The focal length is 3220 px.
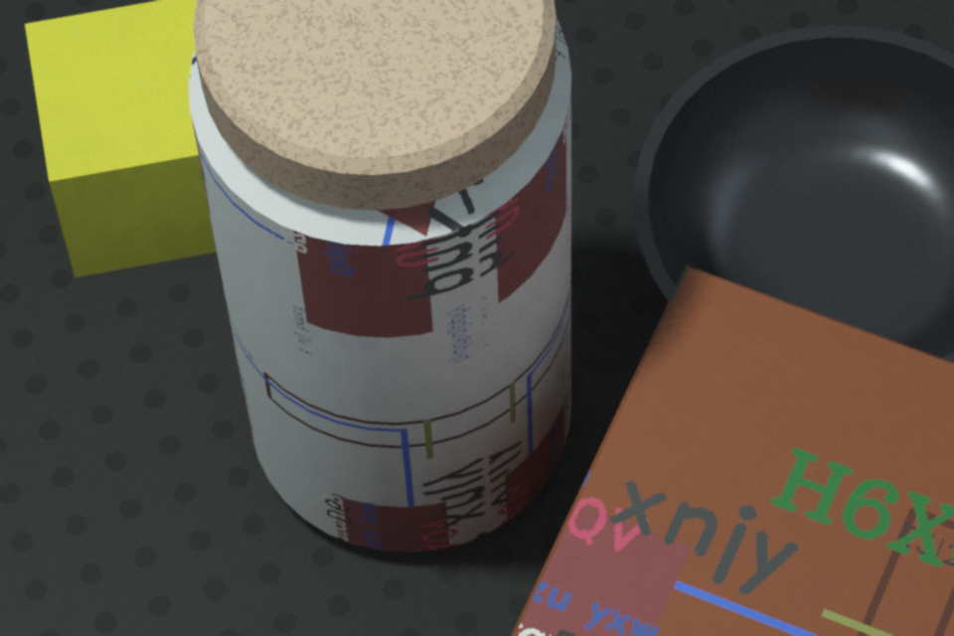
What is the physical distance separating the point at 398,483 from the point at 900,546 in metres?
0.099

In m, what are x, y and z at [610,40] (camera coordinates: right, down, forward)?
(0.029, -0.060, 0.699)

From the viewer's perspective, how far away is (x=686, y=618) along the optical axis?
1.840 feet

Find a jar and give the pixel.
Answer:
(394,252)

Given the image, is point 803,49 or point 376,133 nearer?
point 376,133

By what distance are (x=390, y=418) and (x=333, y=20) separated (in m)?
0.088

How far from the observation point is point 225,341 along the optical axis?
2.183ft

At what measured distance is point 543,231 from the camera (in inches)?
21.86

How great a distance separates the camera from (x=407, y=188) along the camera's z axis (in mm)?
520

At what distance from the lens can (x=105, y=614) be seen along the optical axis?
2.087 feet

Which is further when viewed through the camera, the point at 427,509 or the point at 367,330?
the point at 427,509

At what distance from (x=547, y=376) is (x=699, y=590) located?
0.060 metres

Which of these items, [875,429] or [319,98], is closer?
[319,98]

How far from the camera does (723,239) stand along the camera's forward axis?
0.669 m

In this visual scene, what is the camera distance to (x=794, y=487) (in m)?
0.572

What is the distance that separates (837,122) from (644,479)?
0.133m

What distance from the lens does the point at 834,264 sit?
66.6 centimetres

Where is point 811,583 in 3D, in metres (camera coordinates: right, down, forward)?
(0.059, 0.047, 0.563)
